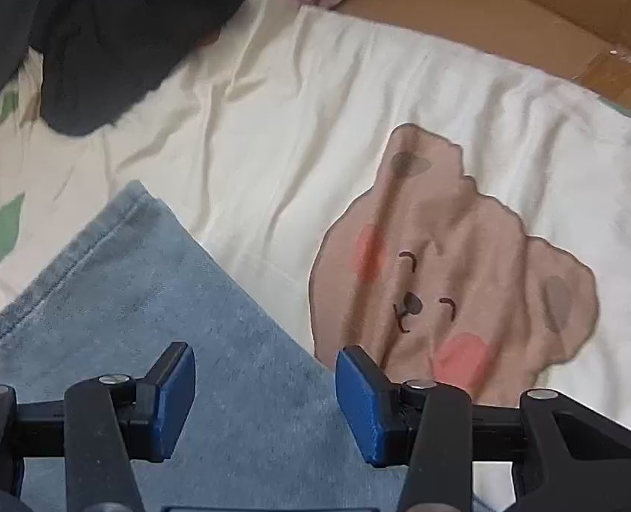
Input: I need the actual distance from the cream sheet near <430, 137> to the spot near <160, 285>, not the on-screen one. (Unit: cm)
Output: Approximately 22.0 cm
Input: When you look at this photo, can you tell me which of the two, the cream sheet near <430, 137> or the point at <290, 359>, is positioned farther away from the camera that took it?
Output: The cream sheet near <430, 137>
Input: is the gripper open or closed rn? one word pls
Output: Open
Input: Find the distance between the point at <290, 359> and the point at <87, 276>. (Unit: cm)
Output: Approximately 14.9 cm
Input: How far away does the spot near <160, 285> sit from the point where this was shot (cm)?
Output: Approximately 32.8 cm
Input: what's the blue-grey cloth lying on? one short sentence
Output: It's lying on the cream fabric with the bear print.
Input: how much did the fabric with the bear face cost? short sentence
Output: I can't tell its price from the photo.
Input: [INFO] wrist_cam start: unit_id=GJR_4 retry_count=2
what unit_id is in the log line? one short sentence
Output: The unit_id is GJR_4.
